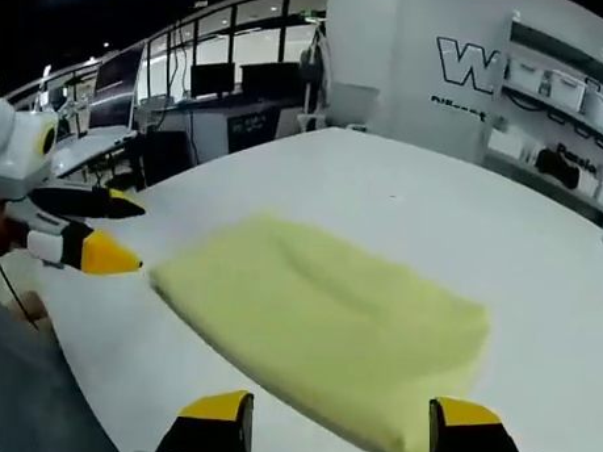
Checking: how far is the spot at pixel <135, 359> from my camera right now? Roughly is fine.
7 inches
Checking: how far is the spot at pixel <255, 388> from my camera right now? Roughly is fine.
6 inches
Checking: how far is the spot at pixel <263, 443> from my camera right now? Roughly is fine.
5 inches
Checking: how far is the spot at pixel <495, 309> from my camera right now? Roughly is fine.
9 inches
Checking: how far is the spot at pixel <133, 310> from my camera right now? Roughly is fine.
8 inches
Checking: how far is the spot at pixel <392, 200> from my camera right now? Roughly is fine.
15 inches
In three-dimensional space, how far apart are the spot at pixel <133, 310> and the spot at pixel <135, 359>? Roughly is fine.
2 inches
